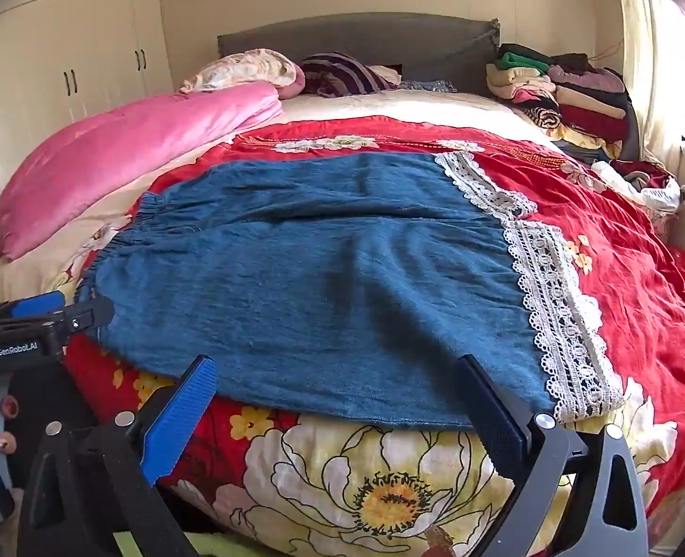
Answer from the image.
1. Point [391, 79] closer than 2700 millimetres to the lens?
1: Yes
2: No
1
2. Checking: how far is point [197, 511] from my camera right now?
1: 138 millimetres
2: 29 millimetres
3: 13 millimetres
4: 63 millimetres
1
3. distance from camera to point [564, 197]?
1: 1713 millimetres
2: 545 millimetres
3: 966 millimetres
4: 307 millimetres
4
4. Range to point [529, 244]?
1: 235 millimetres
2: 161 millimetres
1
5. Now determine: point [461, 386] or point [260, 81], which is farther from the camera?
1: point [260, 81]
2: point [461, 386]
1
